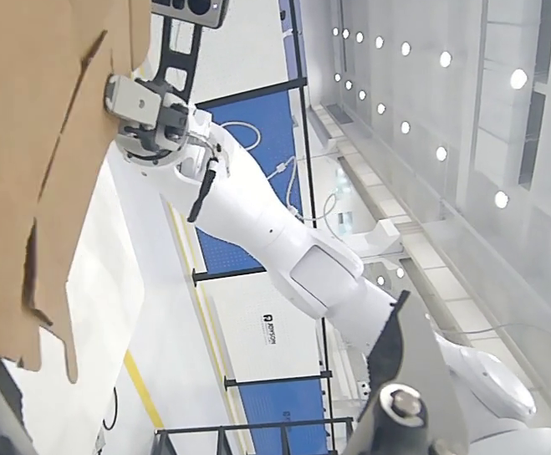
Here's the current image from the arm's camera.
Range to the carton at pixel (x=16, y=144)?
approximately 11.5 cm
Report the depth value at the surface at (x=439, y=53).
approximately 530.3 cm
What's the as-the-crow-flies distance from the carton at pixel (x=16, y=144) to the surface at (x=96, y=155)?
approximately 10.8 cm
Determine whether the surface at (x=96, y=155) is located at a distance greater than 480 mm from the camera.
no
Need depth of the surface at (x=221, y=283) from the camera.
approximately 376.1 cm
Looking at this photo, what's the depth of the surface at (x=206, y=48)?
approximately 288.9 cm
